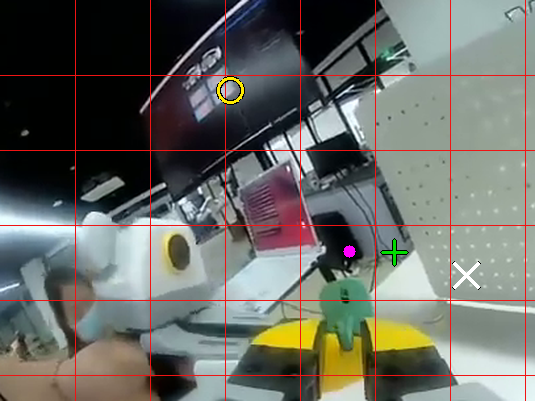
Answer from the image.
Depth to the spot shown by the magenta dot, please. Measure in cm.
256.5 cm
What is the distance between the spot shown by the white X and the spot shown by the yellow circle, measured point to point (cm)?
64.1 cm
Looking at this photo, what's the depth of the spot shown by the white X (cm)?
32.9 cm
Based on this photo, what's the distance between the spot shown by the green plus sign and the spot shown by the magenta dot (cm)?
45.5 cm
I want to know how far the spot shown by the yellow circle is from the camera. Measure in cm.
65.5 cm
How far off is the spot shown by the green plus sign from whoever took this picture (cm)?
245.5 cm
